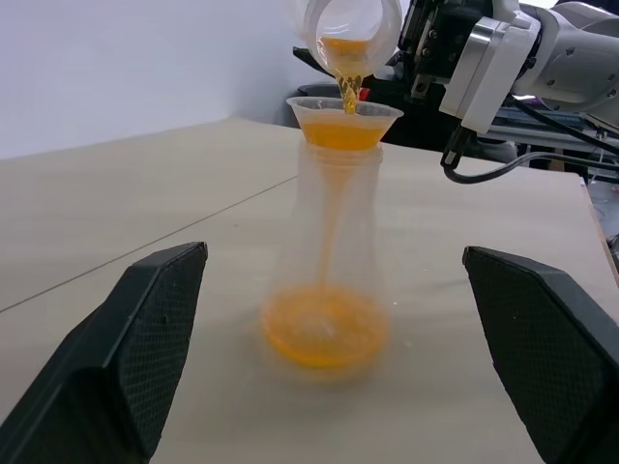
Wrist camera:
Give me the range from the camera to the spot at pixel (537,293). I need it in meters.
About 0.072 m.
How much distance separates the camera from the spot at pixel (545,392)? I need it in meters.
About 0.067 m.
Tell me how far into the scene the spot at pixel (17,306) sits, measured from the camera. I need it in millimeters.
About 252 mm.
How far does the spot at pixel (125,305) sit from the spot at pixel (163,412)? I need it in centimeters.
About 2.4 cm.
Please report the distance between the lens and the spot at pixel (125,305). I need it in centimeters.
About 6.4 cm.
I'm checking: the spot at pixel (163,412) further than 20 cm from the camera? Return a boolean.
False
